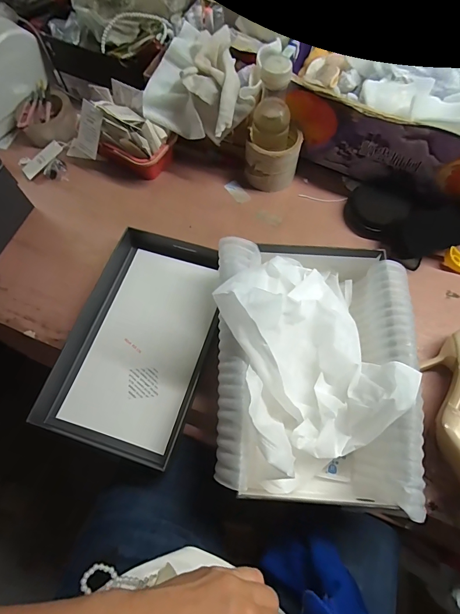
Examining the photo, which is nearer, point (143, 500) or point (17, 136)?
point (143, 500)

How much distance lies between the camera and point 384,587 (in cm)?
40.3

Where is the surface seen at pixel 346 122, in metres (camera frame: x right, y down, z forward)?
(0.171, -0.271, 0.514)

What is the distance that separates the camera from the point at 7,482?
1053 millimetres

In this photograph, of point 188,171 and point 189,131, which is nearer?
point 189,131

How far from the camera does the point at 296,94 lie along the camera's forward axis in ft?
1.691

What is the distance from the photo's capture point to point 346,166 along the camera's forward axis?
23.27 inches

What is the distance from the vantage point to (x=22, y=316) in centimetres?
53.3

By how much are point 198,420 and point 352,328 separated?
241 millimetres

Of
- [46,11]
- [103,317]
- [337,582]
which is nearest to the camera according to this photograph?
[337,582]

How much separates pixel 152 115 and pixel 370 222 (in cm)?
38.3

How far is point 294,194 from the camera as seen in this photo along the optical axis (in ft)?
1.977

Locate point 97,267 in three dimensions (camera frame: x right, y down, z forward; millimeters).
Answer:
(-209, -62, 554)

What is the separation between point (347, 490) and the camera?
424 millimetres

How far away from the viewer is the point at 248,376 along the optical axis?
15.23 inches

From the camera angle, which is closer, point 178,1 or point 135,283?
point 135,283

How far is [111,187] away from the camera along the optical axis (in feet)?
2.062

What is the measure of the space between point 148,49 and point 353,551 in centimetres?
76.7

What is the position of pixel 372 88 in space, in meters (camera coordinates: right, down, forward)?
(0.197, -0.302, 0.486)

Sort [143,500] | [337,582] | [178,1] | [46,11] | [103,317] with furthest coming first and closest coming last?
[46,11] → [178,1] → [103,317] → [143,500] → [337,582]

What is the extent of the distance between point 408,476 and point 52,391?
0.429 m

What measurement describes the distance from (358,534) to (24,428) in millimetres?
1013

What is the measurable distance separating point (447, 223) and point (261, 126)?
31.6cm
